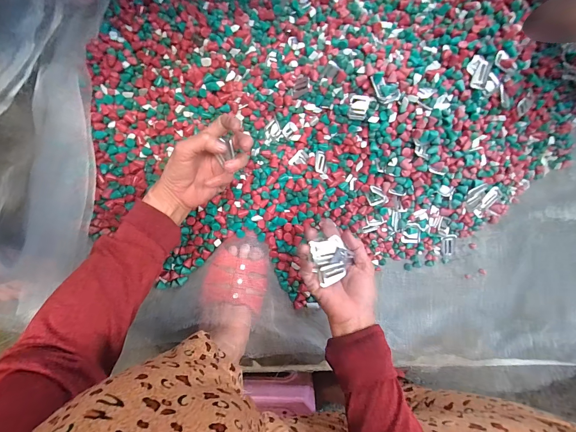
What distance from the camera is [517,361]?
1.767 feet

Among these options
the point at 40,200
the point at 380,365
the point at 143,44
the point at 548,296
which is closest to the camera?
the point at 380,365

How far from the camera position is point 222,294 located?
0.438 metres

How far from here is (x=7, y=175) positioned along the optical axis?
0.419 m

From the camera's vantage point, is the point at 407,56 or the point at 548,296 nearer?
the point at 407,56

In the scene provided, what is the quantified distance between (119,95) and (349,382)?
0.521 m

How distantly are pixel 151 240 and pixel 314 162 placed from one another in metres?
0.275

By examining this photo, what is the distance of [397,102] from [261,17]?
0.263 m

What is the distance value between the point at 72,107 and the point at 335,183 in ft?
1.354

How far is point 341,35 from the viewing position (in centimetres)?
43.4

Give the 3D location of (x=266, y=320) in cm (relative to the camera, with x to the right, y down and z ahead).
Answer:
(-3.4, 16.3, 44.3)

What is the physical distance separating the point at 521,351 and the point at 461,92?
494 mm

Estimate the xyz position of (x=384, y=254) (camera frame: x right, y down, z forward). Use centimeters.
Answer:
(17.1, 6.8, 50.6)

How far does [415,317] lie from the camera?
0.507 metres

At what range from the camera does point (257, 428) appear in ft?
1.053

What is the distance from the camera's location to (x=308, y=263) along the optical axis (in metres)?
0.376

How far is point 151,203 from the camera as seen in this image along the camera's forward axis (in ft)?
1.128

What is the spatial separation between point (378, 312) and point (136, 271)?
392mm

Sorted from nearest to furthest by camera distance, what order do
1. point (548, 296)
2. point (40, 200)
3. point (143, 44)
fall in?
1. point (40, 200)
2. point (143, 44)
3. point (548, 296)

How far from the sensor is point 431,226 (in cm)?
49.6

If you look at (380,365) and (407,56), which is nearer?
(380,365)

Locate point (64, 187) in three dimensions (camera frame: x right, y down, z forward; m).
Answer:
(-0.317, -0.040, 0.405)

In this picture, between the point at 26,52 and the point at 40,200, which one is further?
the point at 40,200
